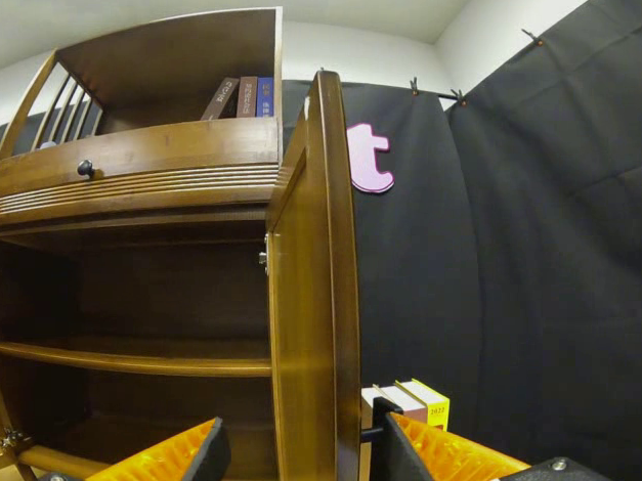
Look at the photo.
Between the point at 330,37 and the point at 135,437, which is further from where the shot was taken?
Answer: point at 330,37
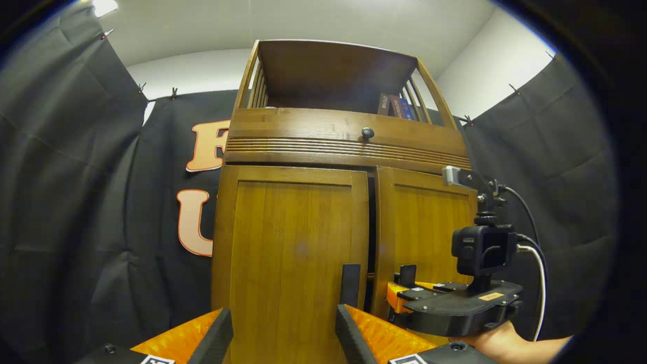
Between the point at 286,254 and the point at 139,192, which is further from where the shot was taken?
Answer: point at 139,192
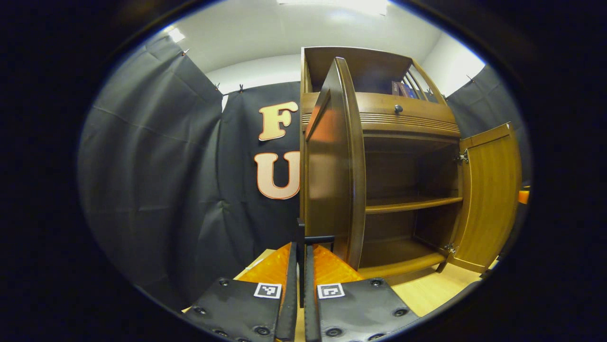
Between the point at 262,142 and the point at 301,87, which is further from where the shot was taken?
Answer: point at 262,142
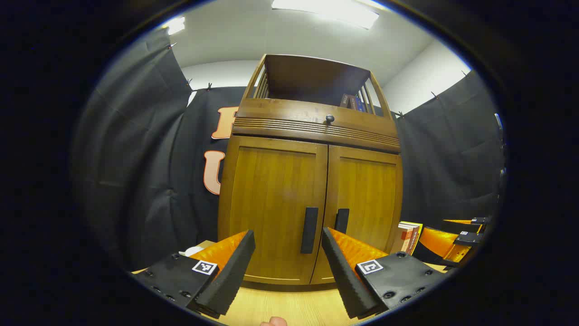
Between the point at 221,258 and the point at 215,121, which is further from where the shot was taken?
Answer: point at 215,121
